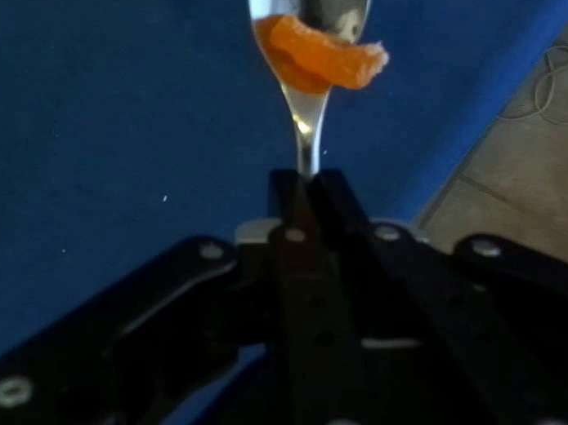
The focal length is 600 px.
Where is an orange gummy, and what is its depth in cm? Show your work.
Location: (345, 63)
Edge pixels: (268, 35), (379, 72)
Span in the image = √((379 - 268)² + (72 - 35)²) = 117 px
True span ≈ 3.2 cm
Depth = focal length × true span / span in the image = 600 × 3.2 / 117 = 16.4 cm
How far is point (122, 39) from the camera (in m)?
0.311
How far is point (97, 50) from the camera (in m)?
0.313
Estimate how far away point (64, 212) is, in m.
0.332
